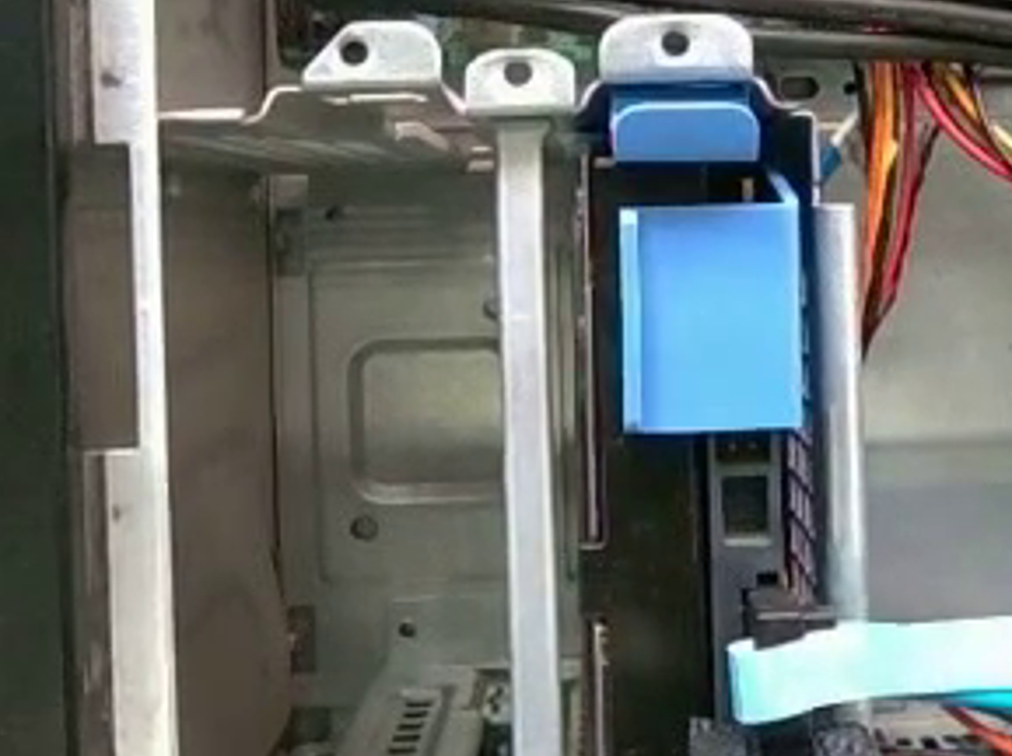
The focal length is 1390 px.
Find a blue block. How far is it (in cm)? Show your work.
Position in the image: (712, 274)
Opposite edges: (708, 206), (714, 430)
Size in the image = √((714 − 708)² + (430 − 206)²) = 224 px
Actual size ≈ 2.6 cm
Distance = focal length × actual size / size in the image = 1390 × 2.6 / 224 = 16.1 cm
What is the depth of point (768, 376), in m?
0.160
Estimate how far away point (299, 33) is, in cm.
28.8
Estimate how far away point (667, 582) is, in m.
0.163
